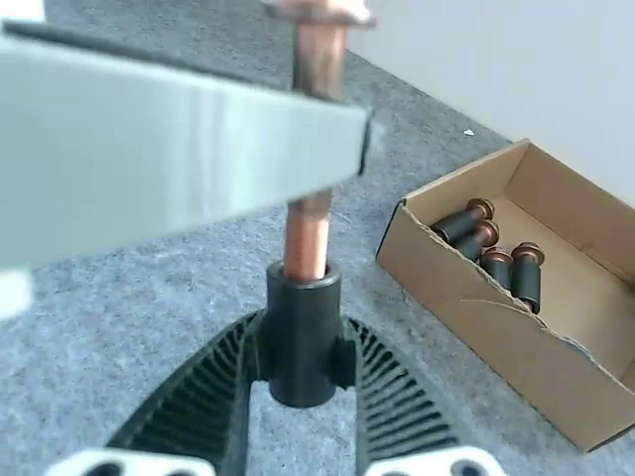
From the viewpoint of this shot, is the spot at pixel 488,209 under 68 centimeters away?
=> yes
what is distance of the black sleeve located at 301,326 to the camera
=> 10.9 centimeters
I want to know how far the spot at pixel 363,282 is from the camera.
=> 27.3 centimeters
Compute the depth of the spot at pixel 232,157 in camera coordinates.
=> 6.5 centimeters
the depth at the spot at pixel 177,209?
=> 6.0 centimeters
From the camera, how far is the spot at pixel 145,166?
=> 5.4 centimeters
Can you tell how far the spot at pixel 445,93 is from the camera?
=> 47.5 centimeters
